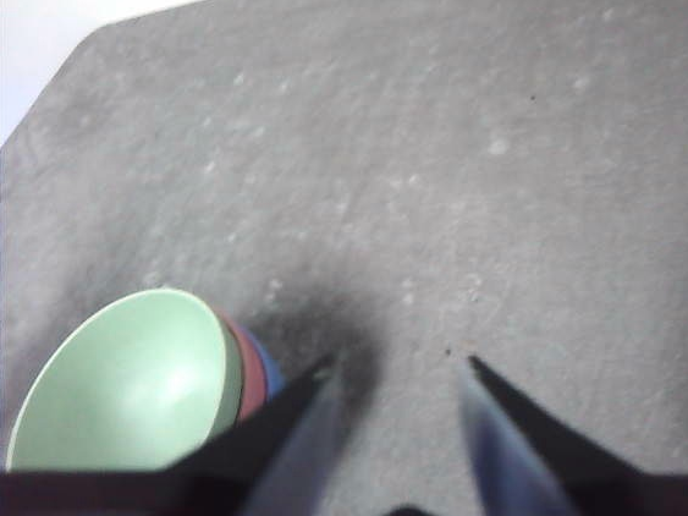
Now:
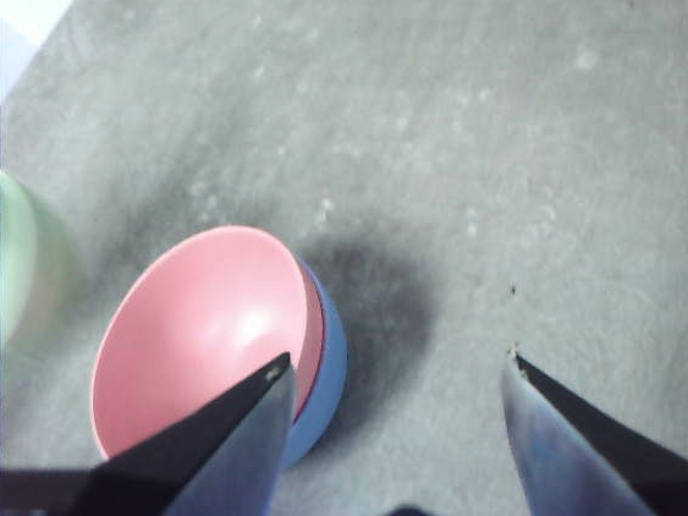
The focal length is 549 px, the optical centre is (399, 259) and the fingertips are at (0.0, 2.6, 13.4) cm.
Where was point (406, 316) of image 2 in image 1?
[352, 384]
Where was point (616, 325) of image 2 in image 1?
[539, 377]
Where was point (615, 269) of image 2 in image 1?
[534, 326]
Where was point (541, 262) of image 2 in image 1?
[471, 324]
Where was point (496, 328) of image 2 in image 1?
[434, 388]
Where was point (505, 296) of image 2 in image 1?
[441, 357]
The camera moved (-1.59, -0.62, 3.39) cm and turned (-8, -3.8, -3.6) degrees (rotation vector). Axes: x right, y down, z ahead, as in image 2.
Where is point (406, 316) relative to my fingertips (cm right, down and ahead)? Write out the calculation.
Match in image 1: (352, 384)
Lens distortion: small
With the camera's turn undone = (352, 384) rotated by (8, 3.8, 3.6) degrees = (384, 303)
Parallax in x = 384 - 406 = -22 px
Pixels from centre = 384 - 399 = -15 px
Depth = (focal length · move right - pixels from centre · move ahead) / parallax = (549 · (-1.59) - (-15) · 3.39) / (-22) = (-872.91 - (-50.85)) / (-22) = -822.06 / (-22) = 37.4 cm
Right of the camera = (x - centre x) · depth / focal length = (406 - 399) · 37.4 / 549 = 0.5 cm
Down from the camera = (y - centre y) · depth / focal length = (316 - 259) · 37.4 / 549 = 3.9 cm
From the fingertips = (right, down, depth) - fingertips = (0.5, 3.9, 37.4) - (0.0, 2.6, 13.4) = (0.5, 1.3, 24.0) cm
Between the fingers? no
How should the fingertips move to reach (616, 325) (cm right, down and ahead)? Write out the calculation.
Match in image 1: (539, 377)
Lens distortion: small
With the camera's turn undone = (539, 377) rotated by (8, 3.8, 3.6) degrees = (570, 310)
Parallax in x = 570 - 616 = -46 px
Pixels from centre = 570 - 399 = 171 px
Depth = (focal length · move right - pixels from centre · move ahead) / parallax = (549 · (-1.59) - 171 · 3.39) / (-46) = (-872.91 - 579.69) / (-46) = -1452.6 / (-46) = 31.6 cm
Right of the camera = (x - centre x) · depth / focal length = (616 - 399) · 31.6 / 549 = 12.5 cm
Down from the camera = (y - centre y) · depth / focal length = (325 - 259) · 31.6 / 549 = 3.8 cm
From the fingertips = (right, down, depth) - fingertips = (12.5, 3.8, 31.6) - (0.0, 2.6, 13.4) = (12.5, 1.2, 18.2) cm
Between the fingers? no
